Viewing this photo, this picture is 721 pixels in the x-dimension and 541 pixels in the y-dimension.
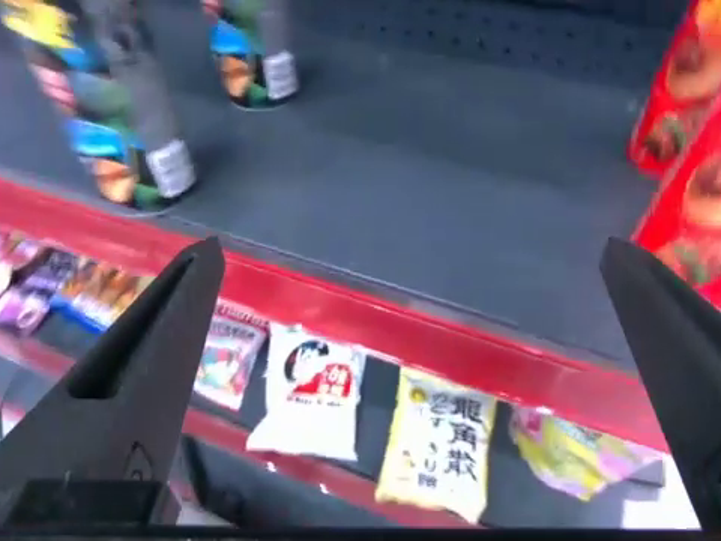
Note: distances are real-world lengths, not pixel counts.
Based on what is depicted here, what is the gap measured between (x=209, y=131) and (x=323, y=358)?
15.24 inches

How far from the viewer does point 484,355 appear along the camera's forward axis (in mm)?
300

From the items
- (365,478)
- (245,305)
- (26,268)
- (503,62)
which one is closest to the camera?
(245,305)

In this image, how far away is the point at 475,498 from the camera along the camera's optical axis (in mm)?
639

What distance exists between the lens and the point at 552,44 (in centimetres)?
45.6

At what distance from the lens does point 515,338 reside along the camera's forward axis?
0.954ft

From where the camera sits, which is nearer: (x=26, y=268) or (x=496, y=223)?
(x=496, y=223)

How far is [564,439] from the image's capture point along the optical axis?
0.62 meters

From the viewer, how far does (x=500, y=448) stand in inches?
28.59

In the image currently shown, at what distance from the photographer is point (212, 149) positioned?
0.39m

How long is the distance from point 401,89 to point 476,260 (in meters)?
0.21

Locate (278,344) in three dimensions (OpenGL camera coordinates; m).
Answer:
(-0.121, -0.109, -0.722)

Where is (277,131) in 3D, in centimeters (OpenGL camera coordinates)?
(-6.9, 11.6, -40.7)

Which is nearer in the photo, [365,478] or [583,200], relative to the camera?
[583,200]

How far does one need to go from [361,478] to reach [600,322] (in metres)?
0.47

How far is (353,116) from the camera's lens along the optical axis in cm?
42.0

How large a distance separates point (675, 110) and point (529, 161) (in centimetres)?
10.5

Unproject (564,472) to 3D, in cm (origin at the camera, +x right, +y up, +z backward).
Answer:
(27.8, -27.6, -66.1)

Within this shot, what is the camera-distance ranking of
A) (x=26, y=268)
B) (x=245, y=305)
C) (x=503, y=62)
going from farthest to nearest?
(x=26, y=268), (x=503, y=62), (x=245, y=305)

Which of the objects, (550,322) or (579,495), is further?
(579,495)

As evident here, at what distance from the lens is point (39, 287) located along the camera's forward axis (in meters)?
0.83

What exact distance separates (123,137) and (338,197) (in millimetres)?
143

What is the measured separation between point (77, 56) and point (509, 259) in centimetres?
27.6
